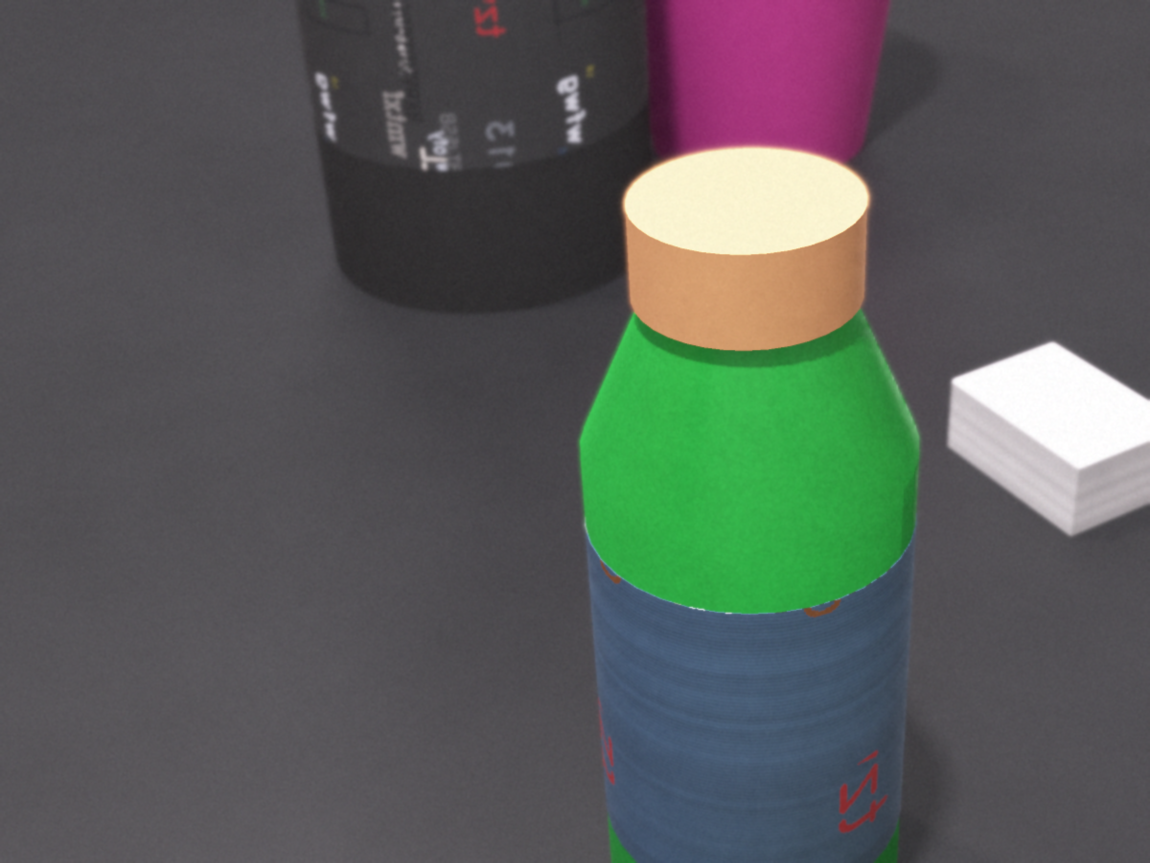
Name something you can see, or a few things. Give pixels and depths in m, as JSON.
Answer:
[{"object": "block", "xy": [1055, 436], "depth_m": 0.339}]

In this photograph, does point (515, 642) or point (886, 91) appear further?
point (886, 91)

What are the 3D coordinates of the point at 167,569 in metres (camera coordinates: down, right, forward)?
(0.028, -0.084, 0.350)

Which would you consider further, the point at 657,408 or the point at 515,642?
the point at 515,642

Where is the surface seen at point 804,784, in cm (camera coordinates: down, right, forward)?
(4.9, 3.2, 23.5)

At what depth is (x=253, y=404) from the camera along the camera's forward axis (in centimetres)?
40.2

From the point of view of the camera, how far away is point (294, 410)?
1.306 feet

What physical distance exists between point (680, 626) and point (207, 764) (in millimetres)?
117

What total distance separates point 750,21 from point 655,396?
0.860 feet

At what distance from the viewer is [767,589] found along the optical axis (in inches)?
8.47

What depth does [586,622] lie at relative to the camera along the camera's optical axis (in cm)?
32.7

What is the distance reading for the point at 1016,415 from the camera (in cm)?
34.7

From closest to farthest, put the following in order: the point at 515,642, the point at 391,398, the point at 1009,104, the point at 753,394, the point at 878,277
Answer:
the point at 753,394 < the point at 515,642 < the point at 391,398 < the point at 878,277 < the point at 1009,104

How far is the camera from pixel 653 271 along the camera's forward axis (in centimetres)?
20.6

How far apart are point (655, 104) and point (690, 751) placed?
29.0 centimetres

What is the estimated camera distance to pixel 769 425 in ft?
0.68

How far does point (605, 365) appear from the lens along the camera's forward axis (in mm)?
406

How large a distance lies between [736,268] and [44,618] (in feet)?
0.64
